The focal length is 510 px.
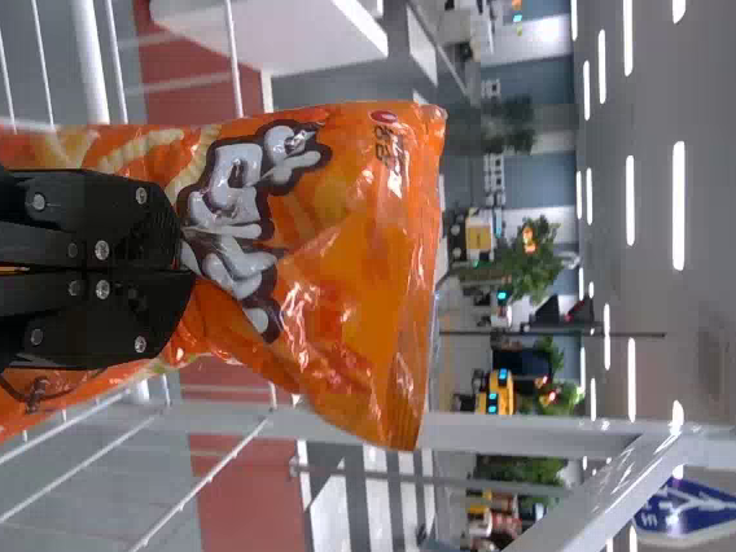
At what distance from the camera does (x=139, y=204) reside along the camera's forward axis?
0.481ft

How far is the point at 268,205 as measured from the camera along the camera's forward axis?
0.568ft

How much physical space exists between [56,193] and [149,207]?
0.030 metres

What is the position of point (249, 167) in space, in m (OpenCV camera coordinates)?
(-0.041, -0.038, 0.176)

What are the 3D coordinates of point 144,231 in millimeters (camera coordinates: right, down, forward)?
(-66, -13, 148)

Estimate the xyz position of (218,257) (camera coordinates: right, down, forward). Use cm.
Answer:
(-4.8, -0.6, 16.3)

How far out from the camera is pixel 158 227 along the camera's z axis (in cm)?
15.3

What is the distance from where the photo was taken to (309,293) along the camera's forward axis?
163 millimetres

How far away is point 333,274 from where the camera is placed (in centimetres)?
16.6

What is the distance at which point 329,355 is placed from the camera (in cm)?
16.1

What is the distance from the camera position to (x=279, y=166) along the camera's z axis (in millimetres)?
174

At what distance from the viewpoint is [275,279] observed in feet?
0.532

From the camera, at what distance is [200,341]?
180 mm

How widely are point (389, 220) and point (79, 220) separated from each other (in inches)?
3.55
